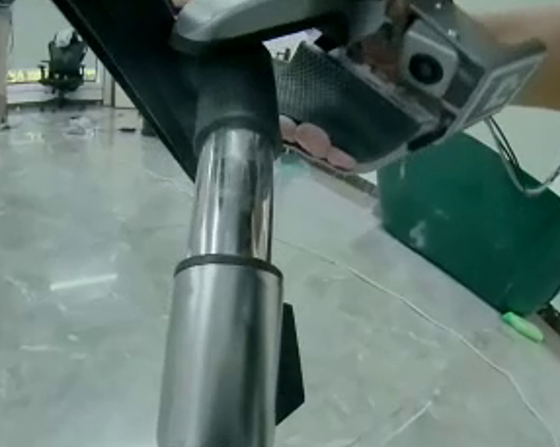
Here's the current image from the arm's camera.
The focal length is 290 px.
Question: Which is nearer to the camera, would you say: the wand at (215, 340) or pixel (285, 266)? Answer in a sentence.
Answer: The wand at (215, 340) is closest.

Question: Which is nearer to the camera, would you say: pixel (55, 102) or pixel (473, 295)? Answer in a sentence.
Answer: Pixel (473, 295) is closest.

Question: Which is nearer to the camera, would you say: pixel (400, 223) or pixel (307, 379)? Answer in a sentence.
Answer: Pixel (307, 379) is closest.

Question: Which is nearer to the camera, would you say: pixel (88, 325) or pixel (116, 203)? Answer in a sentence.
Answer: Pixel (88, 325) is closest.

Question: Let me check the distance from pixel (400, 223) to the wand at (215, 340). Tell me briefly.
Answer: About 149.1 cm apart.

